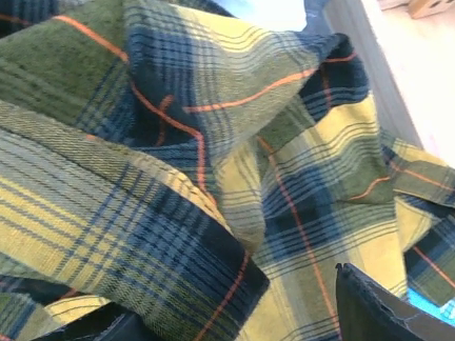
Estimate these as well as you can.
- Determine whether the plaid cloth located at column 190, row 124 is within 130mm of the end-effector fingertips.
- yes
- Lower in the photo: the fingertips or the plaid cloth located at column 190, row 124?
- the fingertips
